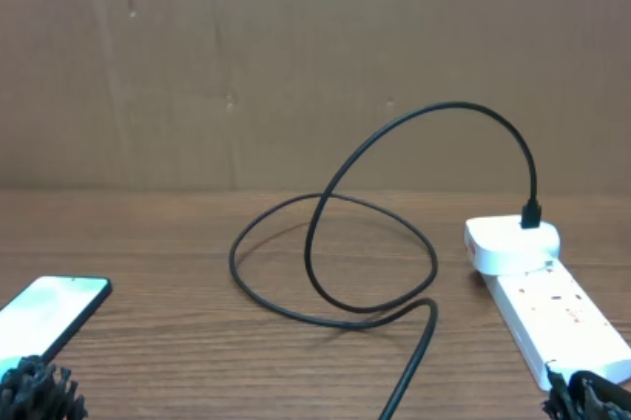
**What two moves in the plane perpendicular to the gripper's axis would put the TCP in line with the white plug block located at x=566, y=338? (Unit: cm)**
It's 16.4 cm right and 14.6 cm down.

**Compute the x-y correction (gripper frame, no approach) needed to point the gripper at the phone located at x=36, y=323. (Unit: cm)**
It's 22.9 cm left and 17.5 cm down in the gripper's frame.

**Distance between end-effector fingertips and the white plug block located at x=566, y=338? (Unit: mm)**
I estimate 296 mm.

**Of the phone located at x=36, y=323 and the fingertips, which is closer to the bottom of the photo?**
The fingertips are closer to the bottom edge than the phone located at x=36, y=323.

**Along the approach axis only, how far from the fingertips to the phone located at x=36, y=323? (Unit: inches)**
Estimated 9.8 in.

